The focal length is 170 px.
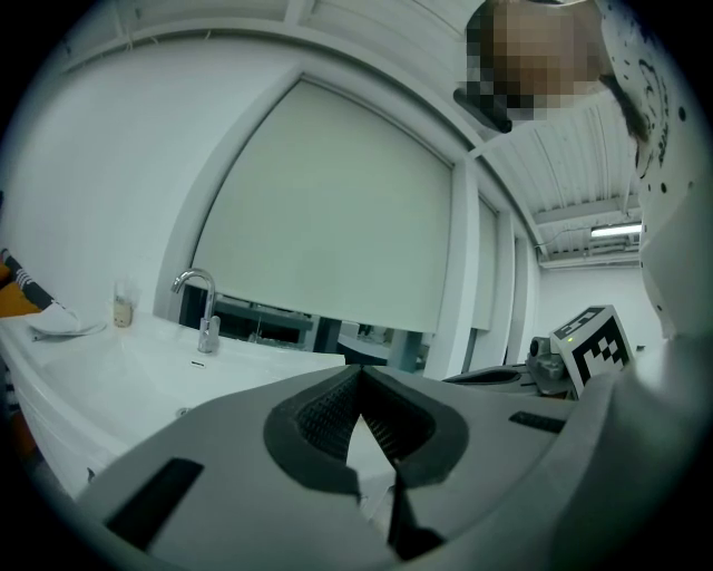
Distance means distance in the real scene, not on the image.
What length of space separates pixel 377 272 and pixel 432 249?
52.7 cm

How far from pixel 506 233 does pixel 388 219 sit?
1783mm

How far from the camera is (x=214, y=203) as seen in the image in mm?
598

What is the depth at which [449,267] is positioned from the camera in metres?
1.225

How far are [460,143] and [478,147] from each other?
0.587 ft

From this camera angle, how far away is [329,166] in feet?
2.748

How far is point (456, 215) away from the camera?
4.110ft

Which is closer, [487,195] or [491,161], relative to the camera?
[491,161]

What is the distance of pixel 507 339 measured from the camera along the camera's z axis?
1.460 meters

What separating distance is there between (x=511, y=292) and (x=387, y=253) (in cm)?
165.5

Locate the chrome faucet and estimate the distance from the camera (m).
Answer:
(208, 332), 0.380 m

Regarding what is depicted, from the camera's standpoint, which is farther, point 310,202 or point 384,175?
point 384,175

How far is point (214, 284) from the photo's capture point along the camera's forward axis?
419 millimetres

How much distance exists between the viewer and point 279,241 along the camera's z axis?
737mm

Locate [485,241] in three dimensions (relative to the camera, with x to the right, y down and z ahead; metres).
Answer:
(1.405, -0.482, 1.582)

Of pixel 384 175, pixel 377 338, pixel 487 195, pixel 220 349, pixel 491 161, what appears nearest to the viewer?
pixel 220 349

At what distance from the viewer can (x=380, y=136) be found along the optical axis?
994mm

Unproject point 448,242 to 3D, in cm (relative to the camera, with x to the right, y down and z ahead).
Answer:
(73.2, -34.5, 125.7)
